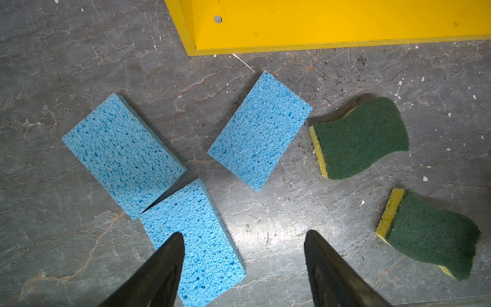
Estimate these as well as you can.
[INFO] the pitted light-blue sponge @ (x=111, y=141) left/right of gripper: left
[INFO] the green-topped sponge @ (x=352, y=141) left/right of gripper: right
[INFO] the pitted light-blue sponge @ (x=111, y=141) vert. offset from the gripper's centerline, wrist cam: up 0.5 centimeters
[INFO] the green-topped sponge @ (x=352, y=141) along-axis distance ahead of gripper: 12.7 centimeters
